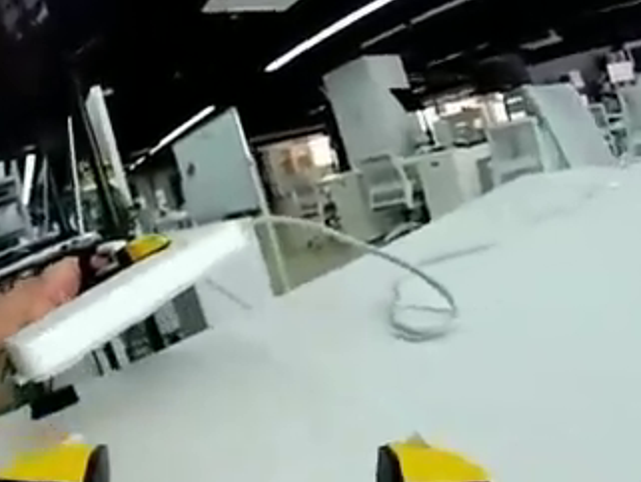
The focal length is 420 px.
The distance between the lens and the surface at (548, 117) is 1.14 m.
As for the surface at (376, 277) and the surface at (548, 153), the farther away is the surface at (548, 153).
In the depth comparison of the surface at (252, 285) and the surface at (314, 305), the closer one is the surface at (314, 305).
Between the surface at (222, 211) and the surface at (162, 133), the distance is 2.92 m.
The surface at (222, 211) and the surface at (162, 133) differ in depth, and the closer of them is the surface at (222, 211).
